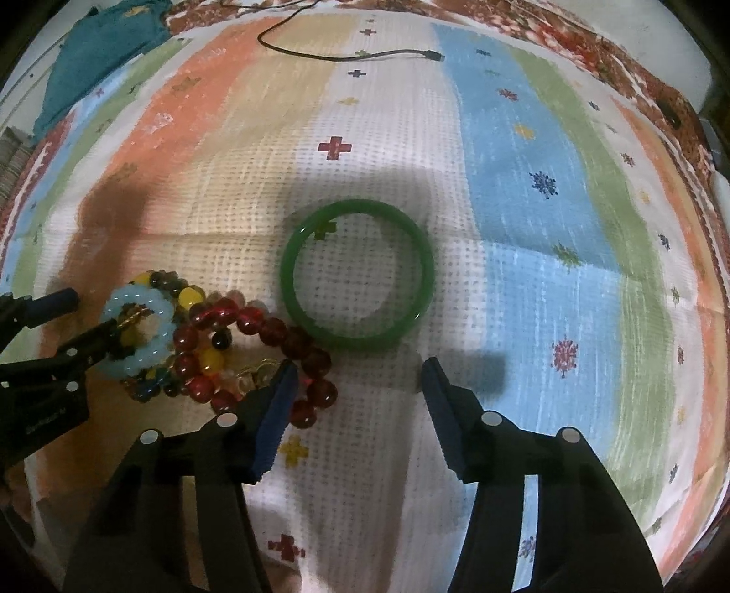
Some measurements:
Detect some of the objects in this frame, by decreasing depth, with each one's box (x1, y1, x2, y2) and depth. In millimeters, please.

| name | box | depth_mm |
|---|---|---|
| green bangle | [280, 198, 435, 351] | 124 |
| red bead bracelet | [173, 297, 338, 429] | 114 |
| light blue bead bracelet | [99, 284, 176, 380] | 114 |

